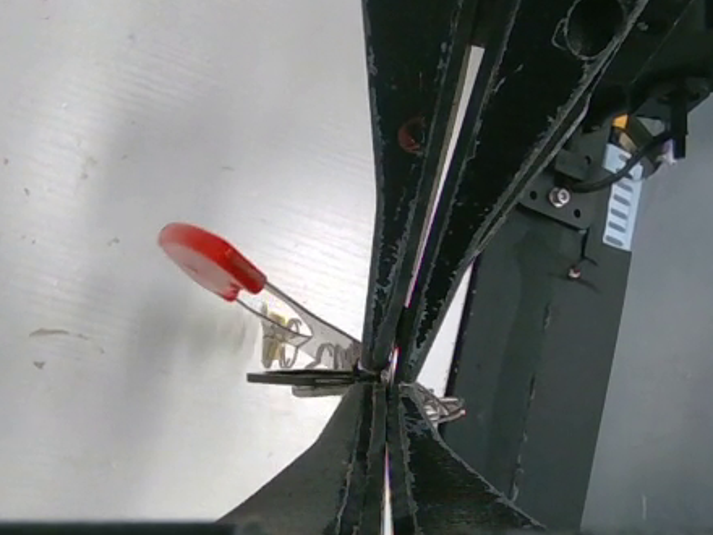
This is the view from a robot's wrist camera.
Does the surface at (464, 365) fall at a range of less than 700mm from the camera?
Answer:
Yes
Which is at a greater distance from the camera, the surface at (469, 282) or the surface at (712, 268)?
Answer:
The surface at (712, 268) is the more distant one.
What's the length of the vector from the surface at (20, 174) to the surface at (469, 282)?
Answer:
The distance is about 269mm.
